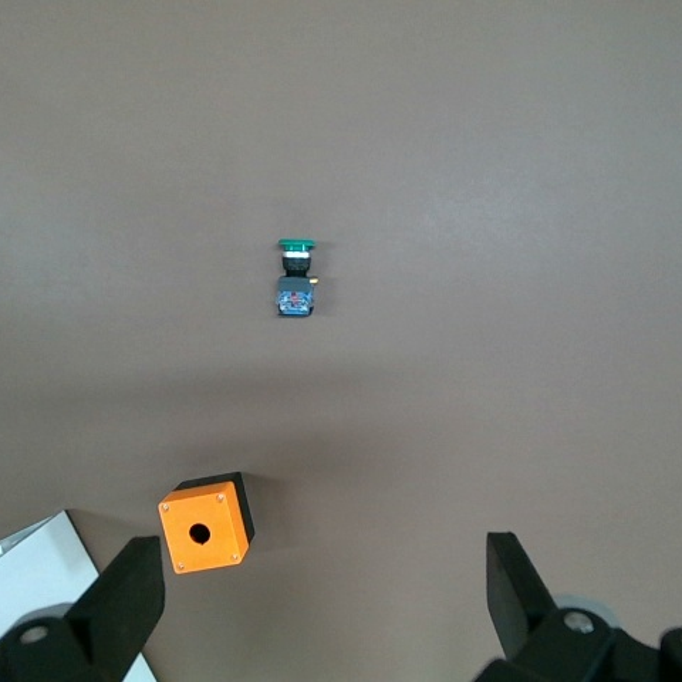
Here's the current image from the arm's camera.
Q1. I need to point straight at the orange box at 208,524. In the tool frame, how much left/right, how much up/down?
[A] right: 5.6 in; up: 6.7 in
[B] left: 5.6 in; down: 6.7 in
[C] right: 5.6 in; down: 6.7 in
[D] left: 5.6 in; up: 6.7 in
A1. B

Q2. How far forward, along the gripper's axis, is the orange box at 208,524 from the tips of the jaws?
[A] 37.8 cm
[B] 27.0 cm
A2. A

